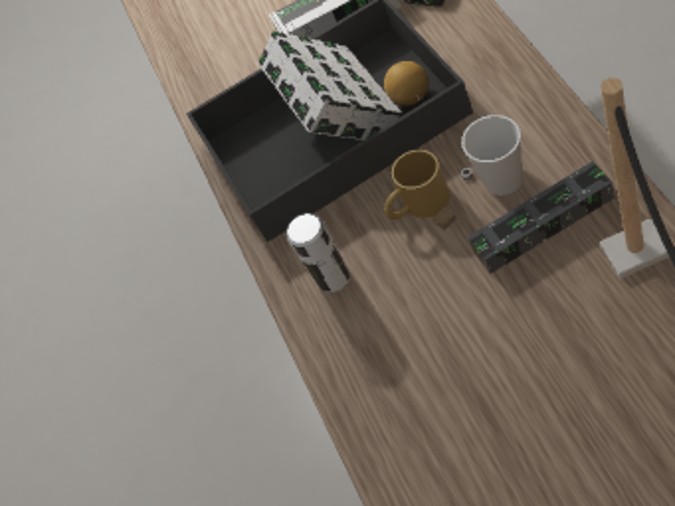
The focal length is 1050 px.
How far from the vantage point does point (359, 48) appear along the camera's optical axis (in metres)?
1.789

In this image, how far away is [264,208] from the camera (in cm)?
157.1

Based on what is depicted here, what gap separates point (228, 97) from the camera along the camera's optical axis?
173.4 cm

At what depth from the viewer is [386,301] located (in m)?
1.502

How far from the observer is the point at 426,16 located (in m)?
1.788

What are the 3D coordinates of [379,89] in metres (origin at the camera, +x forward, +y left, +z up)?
(1.659, -0.066, 0.259)

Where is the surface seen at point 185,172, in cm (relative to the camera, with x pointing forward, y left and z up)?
(278.2, 39.5, 21.1)

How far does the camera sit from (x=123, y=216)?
2.763 metres

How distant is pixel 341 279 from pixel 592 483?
46.0cm

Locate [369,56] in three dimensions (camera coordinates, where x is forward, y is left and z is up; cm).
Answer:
(177.3, -5.3, 33.4)

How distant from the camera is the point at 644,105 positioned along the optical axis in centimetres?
244.5

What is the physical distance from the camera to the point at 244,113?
1.773 metres

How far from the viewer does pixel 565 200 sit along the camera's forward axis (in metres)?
1.452

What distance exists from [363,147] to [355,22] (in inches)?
11.05

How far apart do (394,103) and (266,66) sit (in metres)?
0.214
